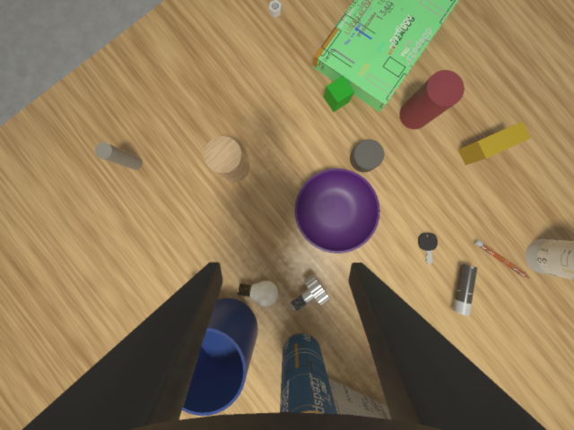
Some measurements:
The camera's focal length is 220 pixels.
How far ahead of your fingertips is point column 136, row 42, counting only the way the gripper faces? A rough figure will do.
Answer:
0.33 meters more.
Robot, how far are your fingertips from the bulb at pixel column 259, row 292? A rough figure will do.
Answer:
roughly 0.20 meters
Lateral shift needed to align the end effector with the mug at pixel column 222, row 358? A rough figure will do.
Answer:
Just about 0.09 meters to the left.
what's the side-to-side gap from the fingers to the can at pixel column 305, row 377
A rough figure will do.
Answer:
Maybe 0.02 meters to the right.
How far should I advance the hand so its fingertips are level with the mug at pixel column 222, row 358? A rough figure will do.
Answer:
0.10 meters forward.
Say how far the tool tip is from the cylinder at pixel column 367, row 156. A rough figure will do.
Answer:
0.25 meters in a straight line.
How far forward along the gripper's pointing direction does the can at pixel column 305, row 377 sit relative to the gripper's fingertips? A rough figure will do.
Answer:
Roughly 0.04 meters.
